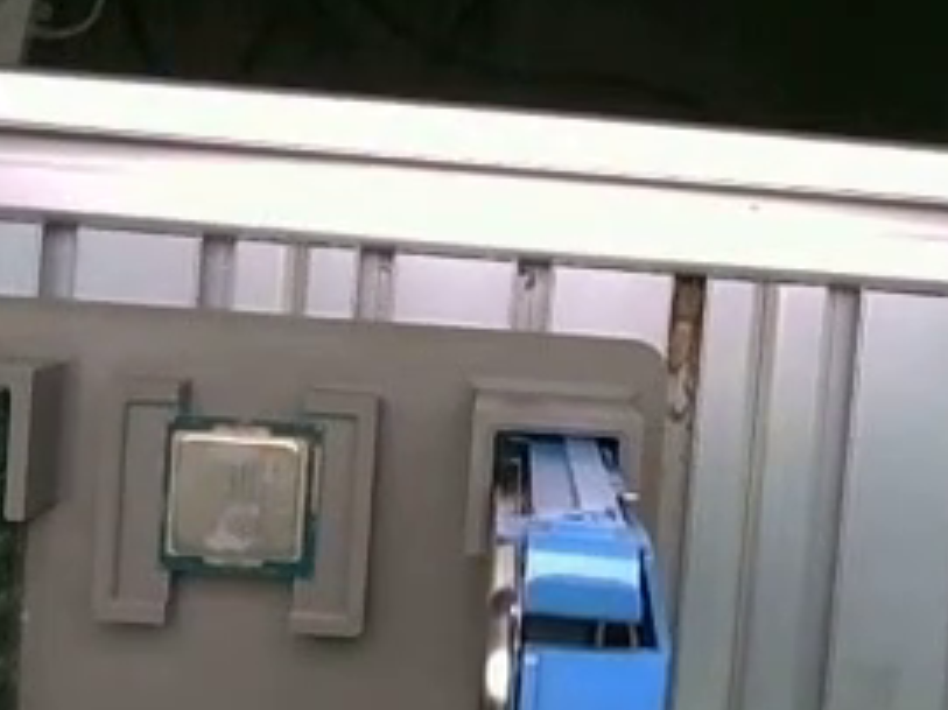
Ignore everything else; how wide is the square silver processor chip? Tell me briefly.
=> Best guess: 0.034 meters.
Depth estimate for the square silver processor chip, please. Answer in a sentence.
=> It's about 0.330 meters away.
